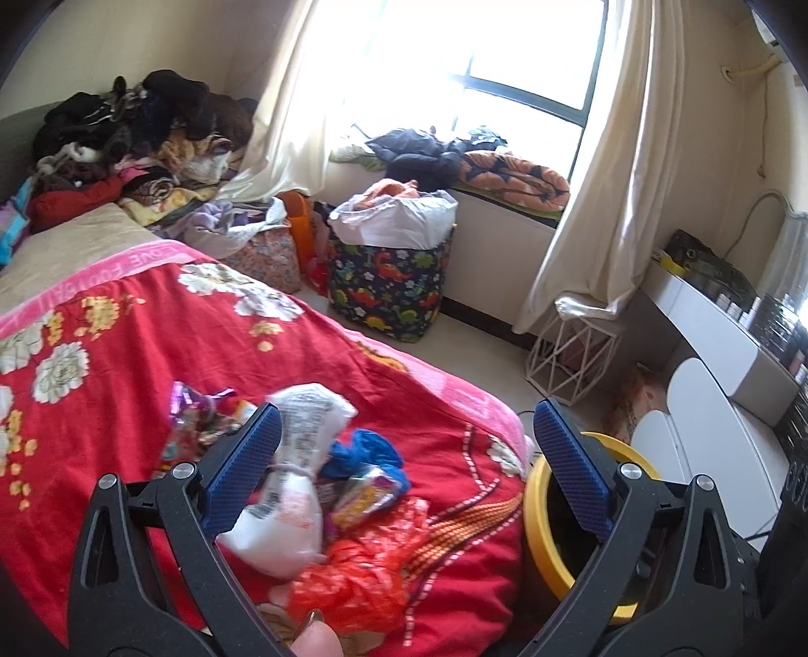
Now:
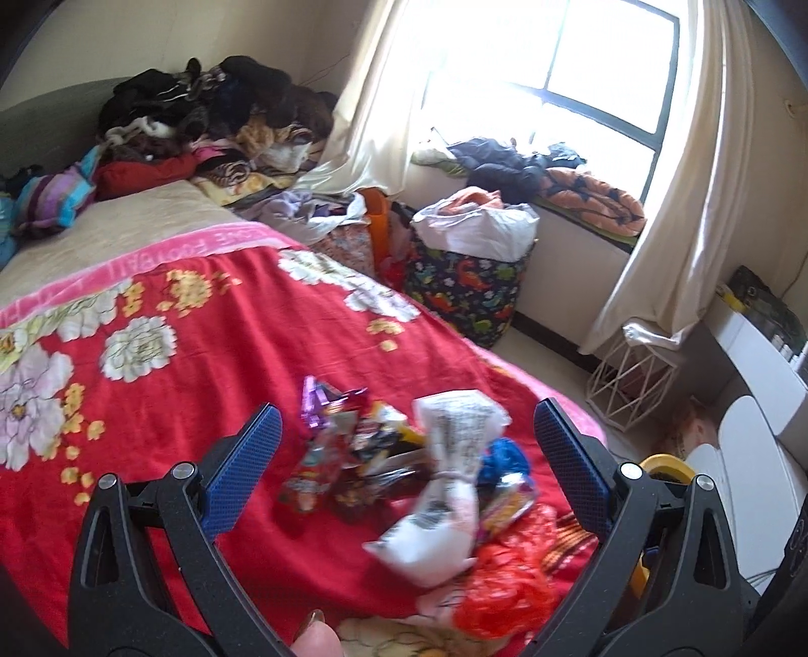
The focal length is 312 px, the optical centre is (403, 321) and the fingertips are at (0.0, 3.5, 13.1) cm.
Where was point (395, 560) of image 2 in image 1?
[231, 546]
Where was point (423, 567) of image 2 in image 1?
[255, 556]
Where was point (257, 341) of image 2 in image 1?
[149, 355]
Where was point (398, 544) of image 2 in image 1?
[236, 533]
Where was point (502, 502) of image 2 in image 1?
[354, 496]
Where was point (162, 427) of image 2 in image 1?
[76, 438]
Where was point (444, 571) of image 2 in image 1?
[278, 562]
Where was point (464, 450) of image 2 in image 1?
[297, 442]
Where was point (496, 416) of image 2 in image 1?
[337, 408]
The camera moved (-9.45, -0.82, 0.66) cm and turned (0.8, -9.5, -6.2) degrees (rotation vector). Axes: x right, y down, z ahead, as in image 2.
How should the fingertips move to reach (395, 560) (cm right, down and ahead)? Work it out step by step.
Match in image 1: (231, 546)
Lens distortion: too large to triangulate
Depth ≈ 14.4 cm
Right of the camera ≈ -0.5 cm
Down from the camera ≈ 14.1 cm
From the fingertips = (right, down, depth) - fingertips = (-0.5, 14.1, 14.4) - (0.0, 3.5, 13.1) = (-0.5, 10.6, 1.3) cm
Would the fingertips close on that exact spot? no
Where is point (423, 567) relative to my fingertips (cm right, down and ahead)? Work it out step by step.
Match in image 1: (255, 556)
Lens distortion: too large to triangulate
Depth ≈ 14.2 cm
Right of the camera ≈ 1.2 cm
Down from the camera ≈ 14.6 cm
From the fingertips = (right, down, depth) - fingertips = (1.2, 14.6, 14.2) - (0.0, 3.5, 13.1) = (1.2, 11.1, 1.1) cm
Would the fingertips close on that exact spot? no
